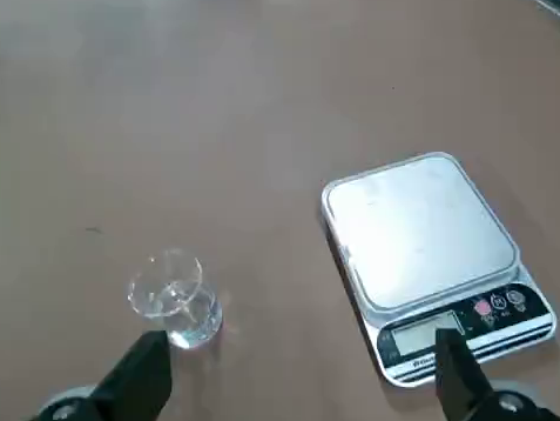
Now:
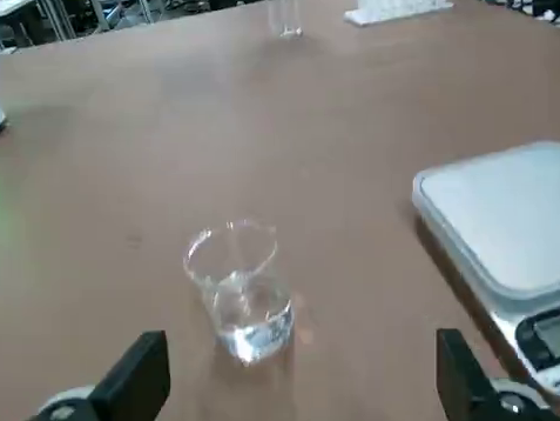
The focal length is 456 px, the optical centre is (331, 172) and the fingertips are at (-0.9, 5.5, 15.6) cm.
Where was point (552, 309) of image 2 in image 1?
[406, 318]
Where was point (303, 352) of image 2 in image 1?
[228, 343]
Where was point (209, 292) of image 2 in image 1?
[153, 306]
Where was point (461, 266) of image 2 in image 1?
[349, 278]
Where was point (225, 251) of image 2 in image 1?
[162, 270]
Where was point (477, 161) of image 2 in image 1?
[377, 173]
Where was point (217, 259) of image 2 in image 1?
[156, 277]
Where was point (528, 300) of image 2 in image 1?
[389, 313]
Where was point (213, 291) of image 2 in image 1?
[156, 302]
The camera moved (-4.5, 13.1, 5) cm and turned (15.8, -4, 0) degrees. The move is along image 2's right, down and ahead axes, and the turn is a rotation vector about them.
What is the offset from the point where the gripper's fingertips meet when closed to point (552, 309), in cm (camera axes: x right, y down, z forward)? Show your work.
In image 1: (406, 318)
Lens distortion: small
With the camera's turn undone = (406, 318) rotated by (-15.8, 4, 0) degrees = (453, 478)
Parallax in y = 478 − 309 = 169 px
Pixels from centre = 478 − 172 = 306 px
Depth = (focal length × move down − pixels from centre × move ahead) / parallax = (456 × 13.1 − 306 × 5) / 169 = (5973.6 − 1530) / 169 = 4443.6 / 169 = 26.3 cm
Right of the camera ≈ 12.9 cm
Down from the camera ≈ 8.0 cm
Offset = (right, down, depth) − fingertips = (12.9, 8.0, 26.3) − (-0.9, 5.5, 15.6) = (13.8, 2.5, 10.7) cm
Between the fingers? no
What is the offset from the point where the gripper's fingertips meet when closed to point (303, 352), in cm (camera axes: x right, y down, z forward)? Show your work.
In image 1: (228, 343)
Lens distortion: small
With the camera's turn undone = (228, 343) rotated by (-15.8, 4, 0) degrees = (247, 504)
Parallax in y = 504 − 352 = 152 px
Pixels from centre = 504 − 172 = 332 px
Depth = (focal length × move down − pixels from centre × move ahead) / parallax = (456 × 13.1 − 332 × 5) / 152 = (5973.6 − 1660) / 152 = 4313.6 / 152 = 28.4 cm
Right of the camera = (x − centre x) × depth / focal length = (303 − 331) × 28.4 / 456 = -1.7 cm
Down from the camera = (y − centre y) × depth / focal length = (352 − 172) × 28.4 / 456 = 11.2 cm
Offset = (right, down, depth) − fingertips = (-1.7, 11.2, 28.4) − (-0.9, 5.5, 15.6) = (-0.8, 5.7, 12.8) cm
Between the fingers? no
